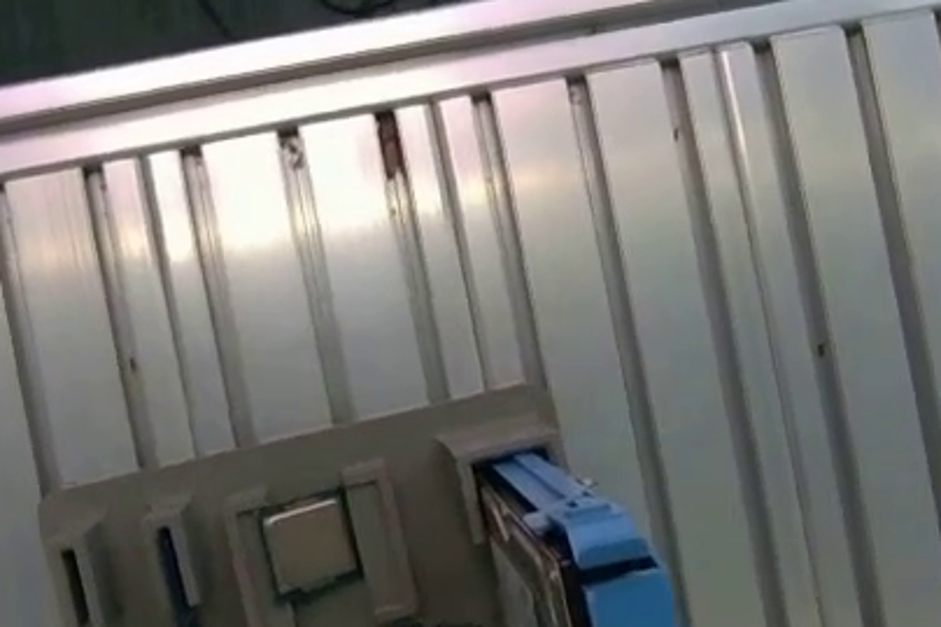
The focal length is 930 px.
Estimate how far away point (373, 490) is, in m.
0.357
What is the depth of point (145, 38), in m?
1.197
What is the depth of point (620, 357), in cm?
38.1
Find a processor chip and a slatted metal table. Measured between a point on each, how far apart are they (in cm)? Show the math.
Processor chip: at (310, 544), depth ~ 35.4 cm
Slatted metal table: at (748, 276), depth ~ 38.1 cm
Gap in the image plane ~ 20.7 cm
Depth gap = 38.1 - 35.4 = 2.7 cm
Distance = sqrt(gap in the image plane**2 + depth gap**2) = sqrt(20.7**2 + 2.7**2) = 20.9 cm
